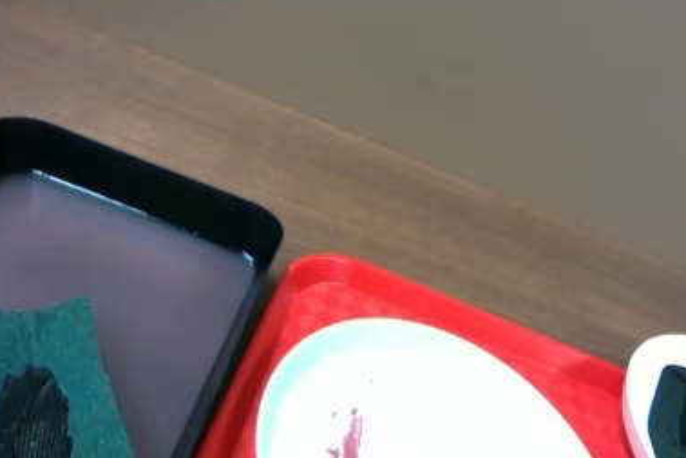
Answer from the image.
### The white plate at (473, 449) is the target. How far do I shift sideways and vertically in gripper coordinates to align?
6.1 cm right, then 19.1 cm down

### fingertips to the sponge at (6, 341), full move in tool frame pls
14.2 cm left, then 8.6 cm down, then 11.4 cm forward

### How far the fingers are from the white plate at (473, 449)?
25.1 cm

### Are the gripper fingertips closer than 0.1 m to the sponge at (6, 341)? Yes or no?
No

